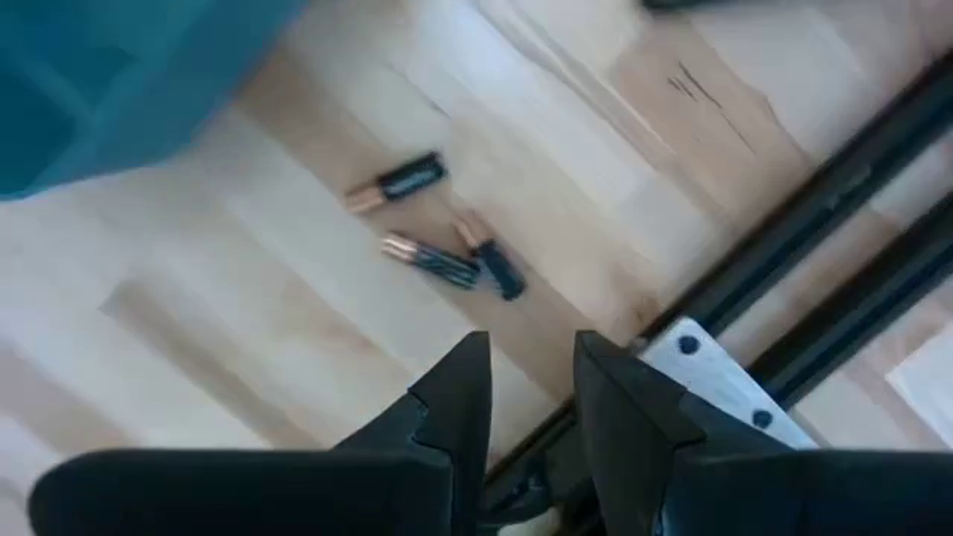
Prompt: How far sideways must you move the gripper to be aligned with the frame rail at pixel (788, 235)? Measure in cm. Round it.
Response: right: 13cm

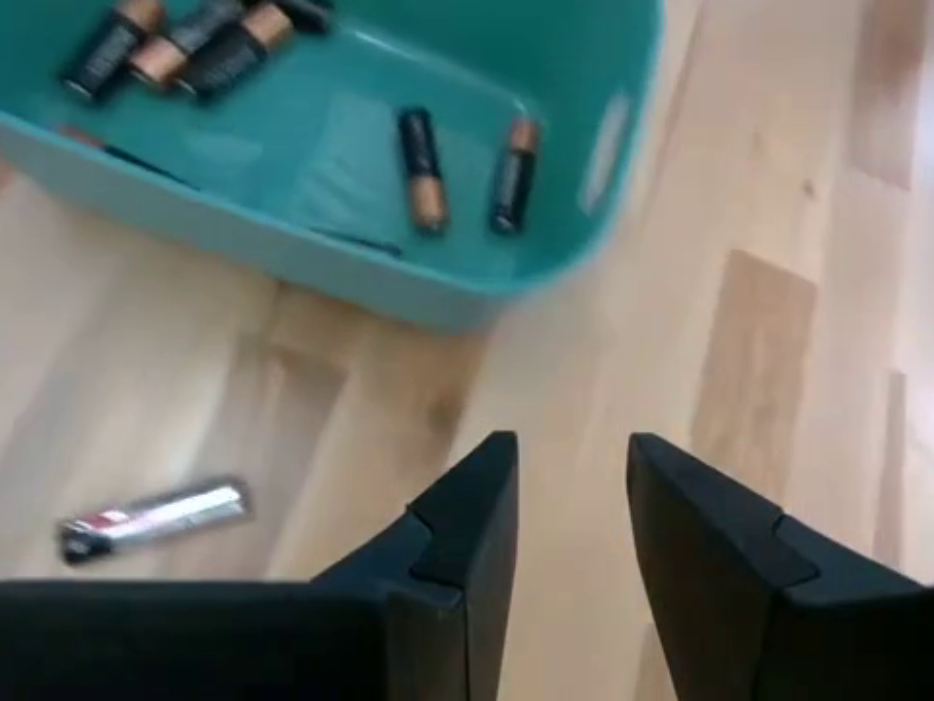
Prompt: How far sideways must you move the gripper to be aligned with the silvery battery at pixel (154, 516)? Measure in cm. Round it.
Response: left: 12cm

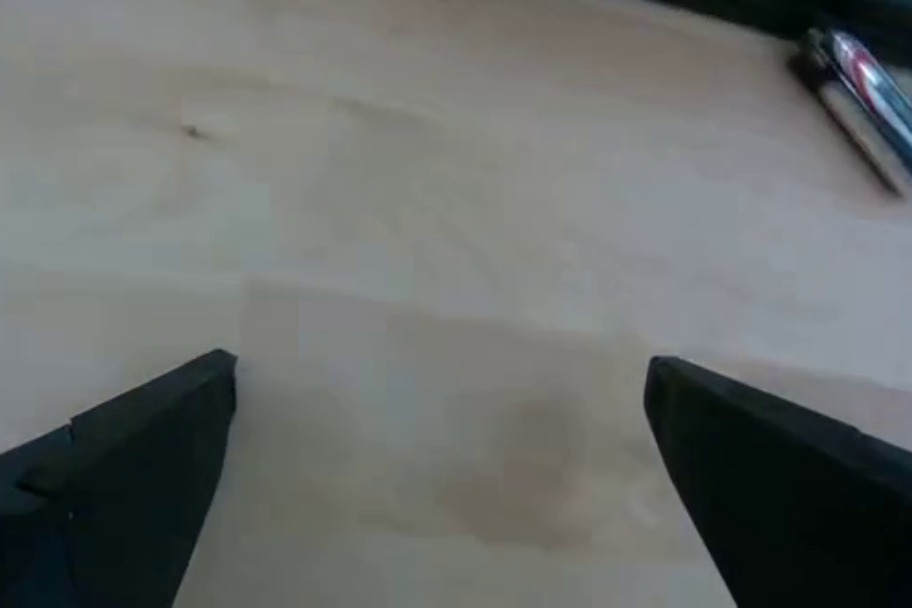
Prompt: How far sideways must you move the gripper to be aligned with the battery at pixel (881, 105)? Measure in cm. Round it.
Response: right: 11cm

